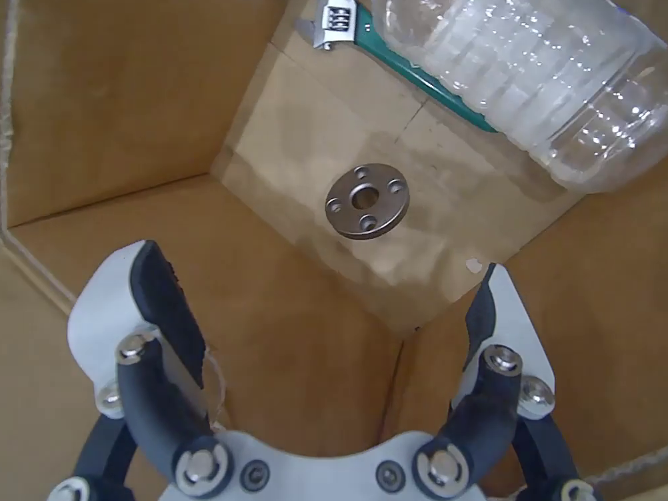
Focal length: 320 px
need distance the green-handled adjustable wrench at pixel (339,19) to the round metal flange at pixel (369,200)
Answer:
around 118 mm
How far off is the green-handled adjustable wrench from whoever took this picture?
Answer:
around 194 mm
Does the round metal flange at pixel (369,200) fit in 100 mm of space side to side?
Answer:
yes
